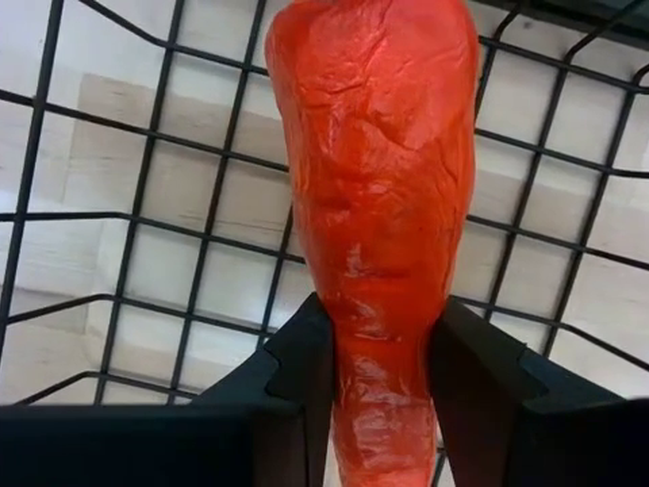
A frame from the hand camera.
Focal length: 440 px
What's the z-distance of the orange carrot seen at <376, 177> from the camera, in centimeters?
8.0 cm
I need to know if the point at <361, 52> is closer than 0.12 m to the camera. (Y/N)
Y
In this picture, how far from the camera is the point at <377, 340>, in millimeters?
90 mm
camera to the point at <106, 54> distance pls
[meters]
0.147 m
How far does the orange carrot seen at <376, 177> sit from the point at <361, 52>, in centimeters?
2.2 cm
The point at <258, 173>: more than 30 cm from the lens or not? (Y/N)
N
